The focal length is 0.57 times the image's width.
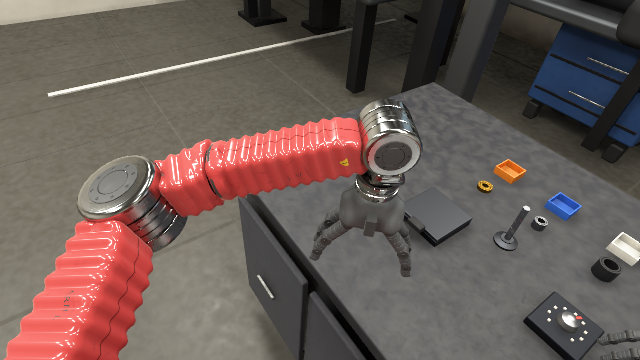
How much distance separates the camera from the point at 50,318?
0.343 meters

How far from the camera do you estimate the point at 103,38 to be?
3.891 m

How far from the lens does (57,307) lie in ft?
1.162

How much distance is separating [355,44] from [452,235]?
2.298 meters

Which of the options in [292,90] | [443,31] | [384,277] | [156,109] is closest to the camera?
[384,277]

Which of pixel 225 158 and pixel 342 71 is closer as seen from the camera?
pixel 225 158

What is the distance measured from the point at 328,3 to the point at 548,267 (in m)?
3.851

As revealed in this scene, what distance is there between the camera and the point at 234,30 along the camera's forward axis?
4.254 metres

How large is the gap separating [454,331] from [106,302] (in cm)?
78.8

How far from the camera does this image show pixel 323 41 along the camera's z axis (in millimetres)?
4181

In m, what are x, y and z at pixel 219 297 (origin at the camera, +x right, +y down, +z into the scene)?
(-0.497, 0.581, 1.833)

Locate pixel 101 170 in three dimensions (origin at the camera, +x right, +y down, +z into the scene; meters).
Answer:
(-0.270, -0.012, 0.458)

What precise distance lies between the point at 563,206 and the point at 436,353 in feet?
2.379

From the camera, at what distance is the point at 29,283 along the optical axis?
1.826m

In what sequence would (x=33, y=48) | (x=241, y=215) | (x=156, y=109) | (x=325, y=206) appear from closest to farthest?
(x=325, y=206) → (x=241, y=215) → (x=156, y=109) → (x=33, y=48)

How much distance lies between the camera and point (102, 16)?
4.317m

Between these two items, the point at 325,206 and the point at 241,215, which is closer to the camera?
the point at 325,206

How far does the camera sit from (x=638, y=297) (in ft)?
3.252

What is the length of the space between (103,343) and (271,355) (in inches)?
56.15

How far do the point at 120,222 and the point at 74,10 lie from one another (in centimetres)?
506.2

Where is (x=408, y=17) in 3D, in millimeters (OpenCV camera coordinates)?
(1153, -2117, 4831)

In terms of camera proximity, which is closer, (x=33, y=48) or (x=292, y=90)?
(x=292, y=90)

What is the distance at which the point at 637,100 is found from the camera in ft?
8.350
